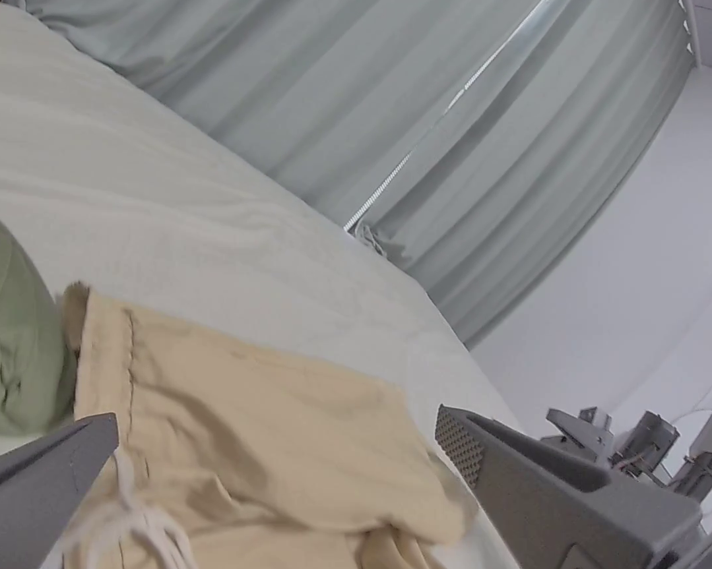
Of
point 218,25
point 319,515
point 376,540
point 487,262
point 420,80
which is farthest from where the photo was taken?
point 487,262

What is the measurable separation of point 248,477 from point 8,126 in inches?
17.36

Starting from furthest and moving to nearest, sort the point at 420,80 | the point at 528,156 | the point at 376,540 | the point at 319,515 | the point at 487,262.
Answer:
the point at 487,262, the point at 528,156, the point at 420,80, the point at 376,540, the point at 319,515

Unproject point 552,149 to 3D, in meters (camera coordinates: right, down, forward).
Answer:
(0.991, -0.618, 1.542)

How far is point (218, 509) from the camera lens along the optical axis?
172 mm

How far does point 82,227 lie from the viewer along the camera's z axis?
0.256 metres

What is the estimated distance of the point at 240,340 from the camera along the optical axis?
34.1 centimetres

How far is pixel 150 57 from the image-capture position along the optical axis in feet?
2.311

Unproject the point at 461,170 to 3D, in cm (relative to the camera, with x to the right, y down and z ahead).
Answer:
(45.0, -45.7, 137.9)

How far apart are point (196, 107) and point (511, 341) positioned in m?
2.125

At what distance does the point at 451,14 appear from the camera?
3.236ft

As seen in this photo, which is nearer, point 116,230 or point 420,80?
point 116,230

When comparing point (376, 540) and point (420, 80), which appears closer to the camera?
point (376, 540)

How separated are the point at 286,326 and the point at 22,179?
1.156ft

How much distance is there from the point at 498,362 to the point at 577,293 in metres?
0.632

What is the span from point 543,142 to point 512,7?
25.25 inches

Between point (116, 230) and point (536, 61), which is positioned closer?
point (116, 230)

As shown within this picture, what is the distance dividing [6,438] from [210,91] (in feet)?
3.426

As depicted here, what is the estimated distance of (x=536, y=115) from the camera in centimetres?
134.8

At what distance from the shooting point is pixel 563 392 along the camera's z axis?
1.911 metres

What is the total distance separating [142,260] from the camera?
0.301m

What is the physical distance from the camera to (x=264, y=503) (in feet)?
0.585

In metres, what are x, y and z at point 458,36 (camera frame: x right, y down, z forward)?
(0.411, -0.858, 1.046)
